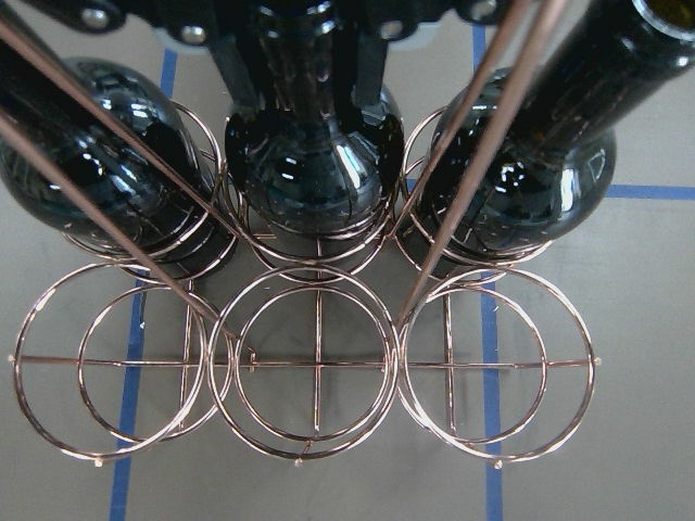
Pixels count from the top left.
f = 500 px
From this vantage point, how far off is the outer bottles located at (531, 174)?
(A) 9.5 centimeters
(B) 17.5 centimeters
B
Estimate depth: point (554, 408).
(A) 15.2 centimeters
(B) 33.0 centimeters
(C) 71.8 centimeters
B
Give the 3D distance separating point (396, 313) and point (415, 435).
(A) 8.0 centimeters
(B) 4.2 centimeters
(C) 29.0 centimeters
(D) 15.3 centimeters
A
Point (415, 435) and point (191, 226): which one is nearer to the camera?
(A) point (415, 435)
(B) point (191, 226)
B
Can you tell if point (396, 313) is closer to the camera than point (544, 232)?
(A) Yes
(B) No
B
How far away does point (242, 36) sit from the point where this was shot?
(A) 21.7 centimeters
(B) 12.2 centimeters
B
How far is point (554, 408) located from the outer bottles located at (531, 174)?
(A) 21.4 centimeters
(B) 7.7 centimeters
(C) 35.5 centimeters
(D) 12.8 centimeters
A
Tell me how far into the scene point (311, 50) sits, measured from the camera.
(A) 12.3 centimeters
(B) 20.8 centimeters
A
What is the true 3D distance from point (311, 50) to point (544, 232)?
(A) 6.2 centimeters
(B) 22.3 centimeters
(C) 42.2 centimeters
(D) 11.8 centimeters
D
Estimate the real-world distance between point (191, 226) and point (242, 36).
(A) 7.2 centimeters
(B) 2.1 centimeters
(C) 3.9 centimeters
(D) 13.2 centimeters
D
